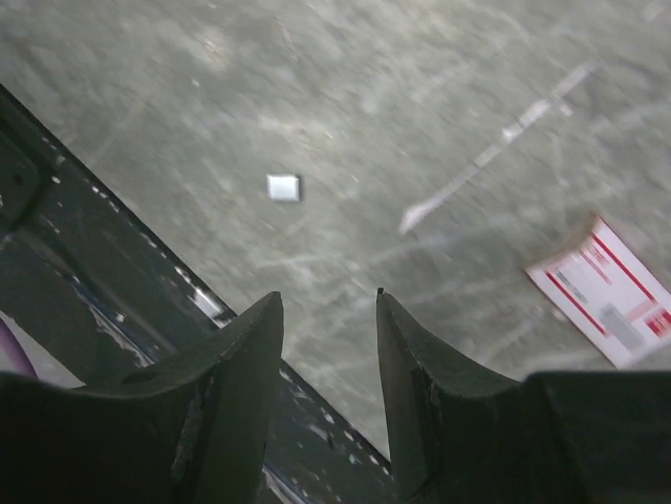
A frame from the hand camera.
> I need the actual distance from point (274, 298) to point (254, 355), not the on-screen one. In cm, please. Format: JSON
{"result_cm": 3.6}
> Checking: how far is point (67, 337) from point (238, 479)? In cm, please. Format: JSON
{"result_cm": 23.2}
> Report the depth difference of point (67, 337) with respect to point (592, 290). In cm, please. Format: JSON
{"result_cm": 7.7}
